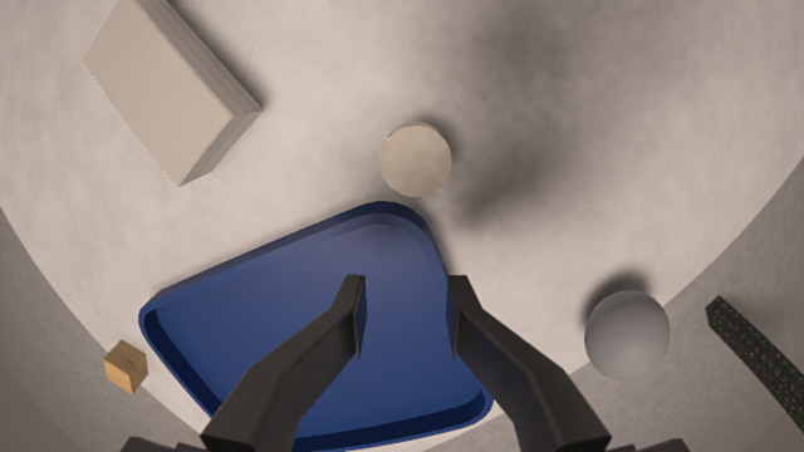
Give the straight-line distance between the ball at [627, 335] and the tool tip.
0.149 m.
How far should the fingers shift up or down, in the wrist frame, to be in line with the cube at [126, 365]?
Looks like 0.129 m down.
distance gripper fingertips→the block at [170, 88]?
Roughly 0.166 m.
